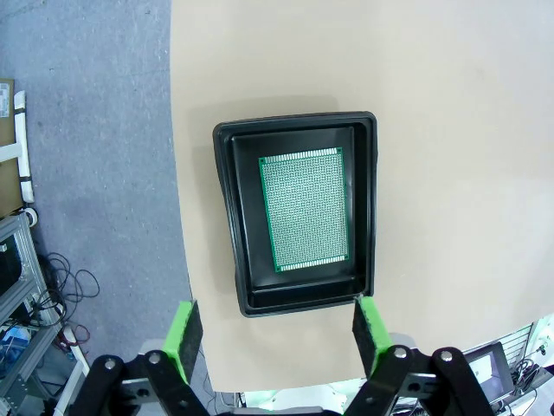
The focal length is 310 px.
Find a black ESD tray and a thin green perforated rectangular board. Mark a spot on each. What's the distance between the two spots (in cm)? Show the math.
Black ESD tray: pixel (266, 292), depth ≈ 31.9 cm
Thin green perforated rectangular board: pixel (303, 182), depth ≈ 29.1 cm
Difference across the image ≈ 11.8 cm
Depth difference = 31.9 - 29.1 = 2.8 cm
Total distance = sqrt(difference across the image^2 + depth difference^2) = sqrt(11.8^2 + 2.8^2) = 12.1 cm
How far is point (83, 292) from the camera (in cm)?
124.5
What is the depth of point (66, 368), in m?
1.363
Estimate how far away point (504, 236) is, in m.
0.347
